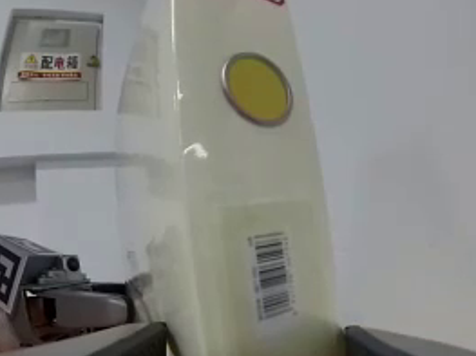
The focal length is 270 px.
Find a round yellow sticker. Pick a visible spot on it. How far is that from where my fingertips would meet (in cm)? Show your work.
Where the fingertips would meet: pixel (238, 314), depth ≈ 10.7 cm
Round yellow sticker: pixel (259, 89), depth ≈ 8.8 cm
Forward = object depth - fingertip depth = 8.8 - 10.7 = -1.9 cm
Right of the fingertips ≈ 0.8 cm
Down from the fingertips ≈ -8.5 cm
Total distance = √(forward² + right² + down²) = √((-1.9)² + 0.8² + (-8.5)²) = 8.7 cm
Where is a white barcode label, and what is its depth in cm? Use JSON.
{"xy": [270, 275], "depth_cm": 8.1}
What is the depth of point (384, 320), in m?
0.573
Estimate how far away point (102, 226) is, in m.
0.951
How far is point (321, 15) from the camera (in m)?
0.648
